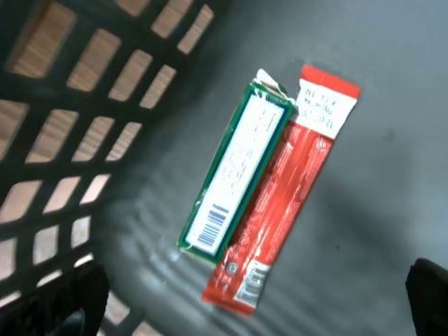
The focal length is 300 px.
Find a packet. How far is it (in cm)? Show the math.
Pixel: (328, 97)
Endpoints: (230, 309), (333, 76)
Span in pixels = sqrt((333 - 230)^2 + (309 - 76)^2) = 255 px
Real span ≈ 15.5 cm
Distance = focal length * real span / span in pixels = 300 * 15.5 / 255 = 18.2 cm
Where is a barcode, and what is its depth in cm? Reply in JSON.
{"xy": [249, 292], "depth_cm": 19.0}
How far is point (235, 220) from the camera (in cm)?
16.9
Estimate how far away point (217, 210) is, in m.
0.168
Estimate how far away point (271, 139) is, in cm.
16.0
